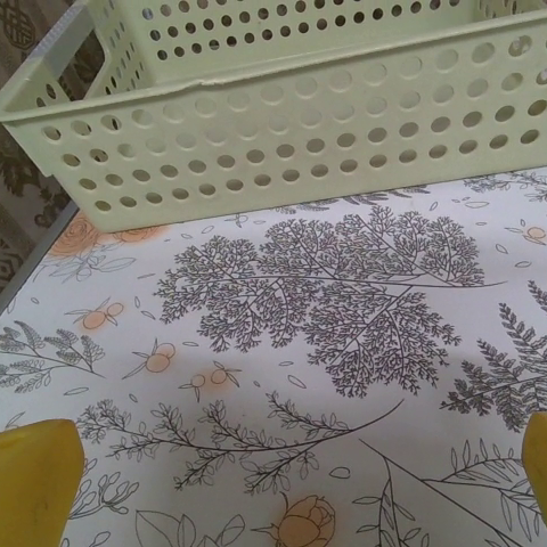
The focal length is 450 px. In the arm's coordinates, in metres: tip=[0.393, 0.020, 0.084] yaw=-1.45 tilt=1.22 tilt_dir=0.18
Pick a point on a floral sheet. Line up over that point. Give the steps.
Floral sheet: pixel (315, 375)
Where the gripper would land: (333, 525)
Offset right in the image ≈ -0.004 m
Offset up in the image ≈ 0.054 m
Image right, in the arm's axes = (cos(yaw), sin(yaw)) = (cos(-1.45), sin(-1.45)) = (0.121, -0.993)
Image up, in the arm's axes = (-sin(yaw), cos(yaw)) = (0.993, 0.121)
Move = offset right · image right + offset up · image up = -0.004 · (0.121, -0.993) + 0.054 · (0.993, 0.121) = (0.053, 0.011) m
Target = tip + move = (0.393, 0.020) + (0.053, 0.011) = (0.446, 0.031) m
Distance to move = √(0.053² + 0.011²) = 0.054 m
Lined up before moving (within 0.02 m)? 0.054 ≥ 0.02, so no
